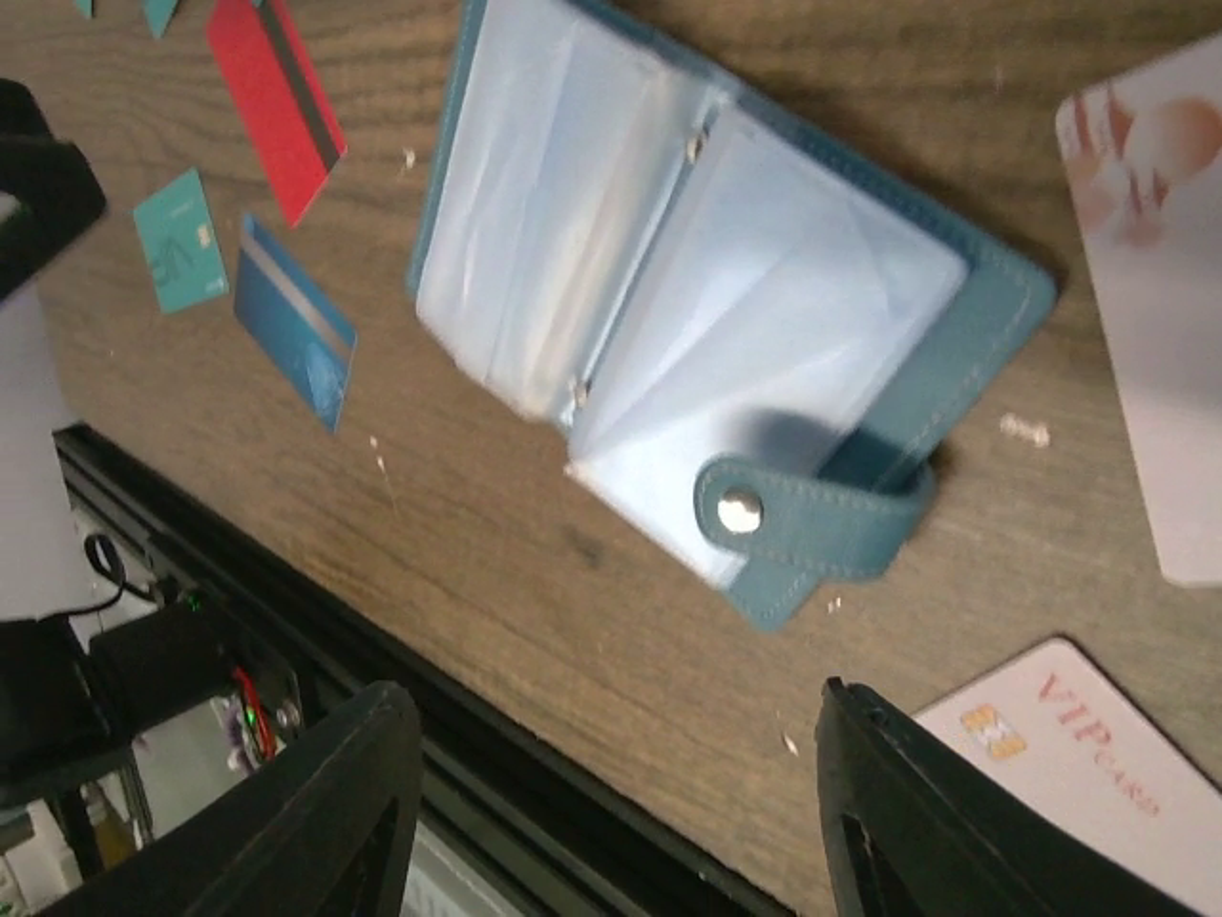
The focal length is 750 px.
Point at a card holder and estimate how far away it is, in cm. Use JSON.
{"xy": [753, 329], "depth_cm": 15.7}
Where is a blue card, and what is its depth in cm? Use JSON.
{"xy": [281, 306], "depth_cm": 31.0}
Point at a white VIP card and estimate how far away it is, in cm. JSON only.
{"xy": [1041, 725], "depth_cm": 15.4}
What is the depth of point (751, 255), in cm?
15.2
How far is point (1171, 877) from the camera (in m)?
0.144
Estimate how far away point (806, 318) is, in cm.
15.0
